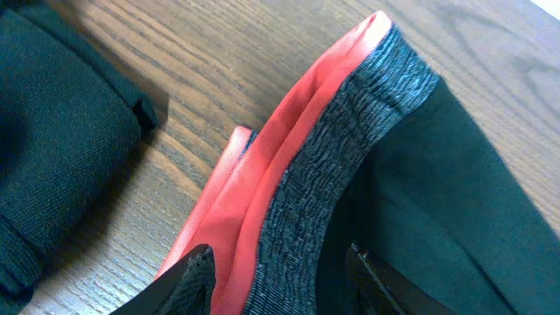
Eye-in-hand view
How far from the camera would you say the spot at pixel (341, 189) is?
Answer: ~17 centimeters.
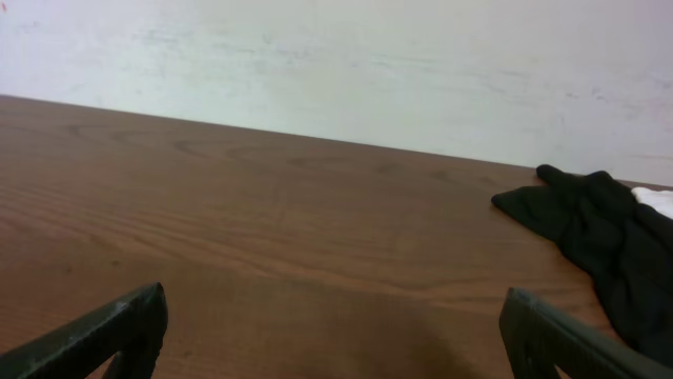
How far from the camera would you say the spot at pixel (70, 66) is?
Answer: ~62 centimeters.
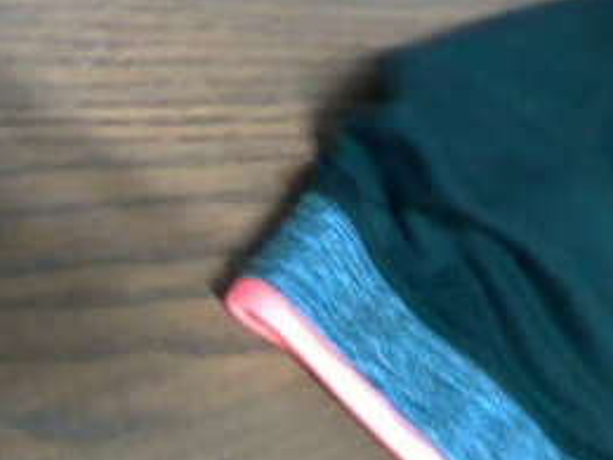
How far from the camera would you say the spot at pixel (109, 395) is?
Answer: ~20 centimeters.
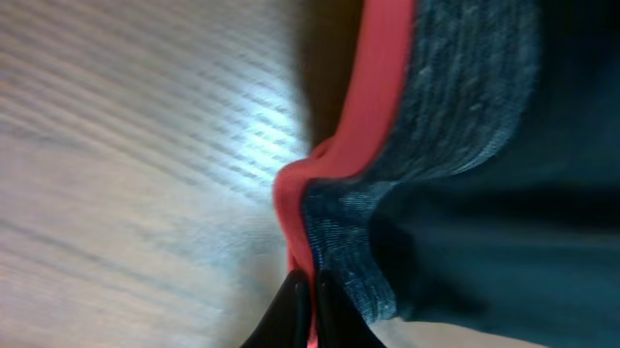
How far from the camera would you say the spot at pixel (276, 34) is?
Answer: ~11 centimeters.
